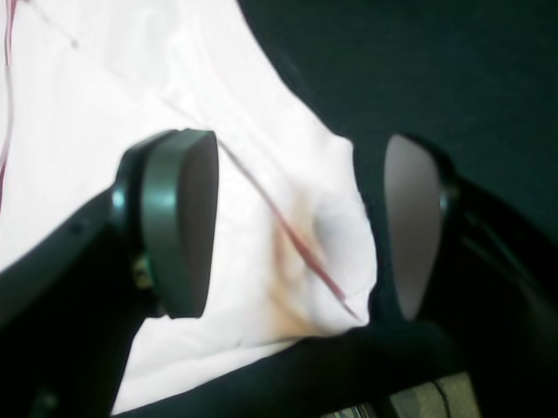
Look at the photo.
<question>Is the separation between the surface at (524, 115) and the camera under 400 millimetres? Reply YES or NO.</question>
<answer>YES</answer>
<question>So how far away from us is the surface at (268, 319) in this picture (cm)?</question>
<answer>19.3 centimetres</answer>
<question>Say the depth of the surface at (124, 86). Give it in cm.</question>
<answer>23.3 centimetres</answer>
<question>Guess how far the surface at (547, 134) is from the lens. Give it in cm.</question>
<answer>14.4 centimetres</answer>
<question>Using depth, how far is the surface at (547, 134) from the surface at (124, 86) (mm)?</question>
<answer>200 millimetres</answer>
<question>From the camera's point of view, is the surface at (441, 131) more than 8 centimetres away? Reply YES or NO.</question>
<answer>YES</answer>
